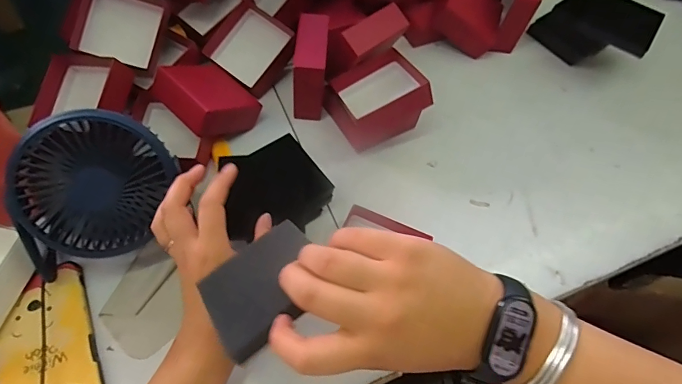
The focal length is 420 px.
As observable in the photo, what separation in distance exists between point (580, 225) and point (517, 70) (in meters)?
0.237

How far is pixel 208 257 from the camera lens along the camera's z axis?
1.040 ft

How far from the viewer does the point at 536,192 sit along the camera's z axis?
19.81 inches

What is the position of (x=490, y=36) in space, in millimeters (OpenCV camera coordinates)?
(201, -209, 577)

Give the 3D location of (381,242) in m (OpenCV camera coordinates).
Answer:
(0.023, 0.028, 0.241)

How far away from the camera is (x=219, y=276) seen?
305 mm

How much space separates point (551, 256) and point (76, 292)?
1.586 feet

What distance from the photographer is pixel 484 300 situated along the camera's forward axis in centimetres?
24.1

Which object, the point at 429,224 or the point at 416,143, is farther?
the point at 416,143

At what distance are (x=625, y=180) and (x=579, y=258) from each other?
0.447ft

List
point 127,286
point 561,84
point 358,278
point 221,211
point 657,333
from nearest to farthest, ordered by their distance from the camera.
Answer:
point 358,278
point 221,211
point 127,286
point 561,84
point 657,333

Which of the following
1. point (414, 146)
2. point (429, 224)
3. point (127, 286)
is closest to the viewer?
point (127, 286)

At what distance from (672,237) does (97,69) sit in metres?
0.695

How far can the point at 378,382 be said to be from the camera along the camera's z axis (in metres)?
0.386

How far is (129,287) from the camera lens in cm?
40.5

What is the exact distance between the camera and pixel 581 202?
0.504 m

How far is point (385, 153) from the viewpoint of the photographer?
1.681ft

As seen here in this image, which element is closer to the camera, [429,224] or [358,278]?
[358,278]

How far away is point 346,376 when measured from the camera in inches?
15.11

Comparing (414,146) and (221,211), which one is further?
(414,146)

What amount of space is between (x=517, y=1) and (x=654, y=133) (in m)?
0.243

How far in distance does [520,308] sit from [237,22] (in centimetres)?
48.1

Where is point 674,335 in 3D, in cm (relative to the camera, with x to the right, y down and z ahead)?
(54.8, 23.6, 72.3)
